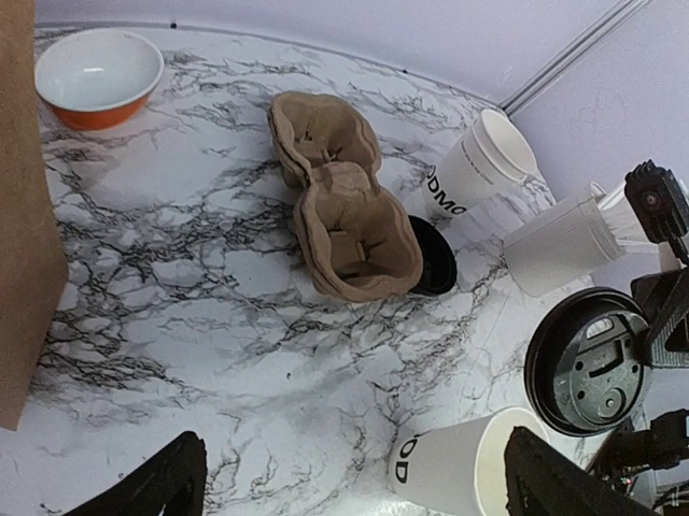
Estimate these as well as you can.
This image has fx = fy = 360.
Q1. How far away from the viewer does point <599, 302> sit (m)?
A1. Around 0.168 m.

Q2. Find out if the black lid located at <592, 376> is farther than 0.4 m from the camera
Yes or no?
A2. no

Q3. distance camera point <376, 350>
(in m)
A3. Looks like 0.314 m.

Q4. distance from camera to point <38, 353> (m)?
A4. I'd estimate 0.172 m.

